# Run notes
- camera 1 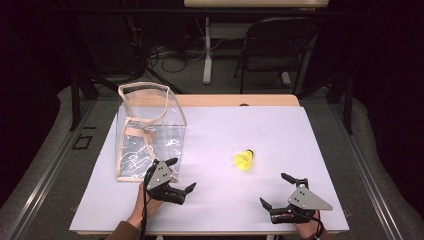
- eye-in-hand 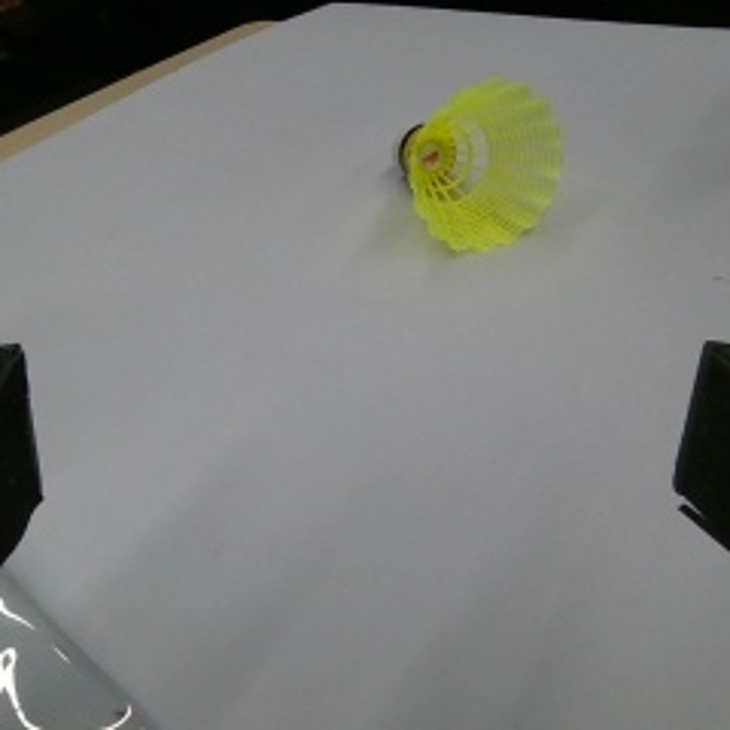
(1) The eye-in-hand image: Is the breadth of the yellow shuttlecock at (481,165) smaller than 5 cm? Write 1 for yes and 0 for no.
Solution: 0
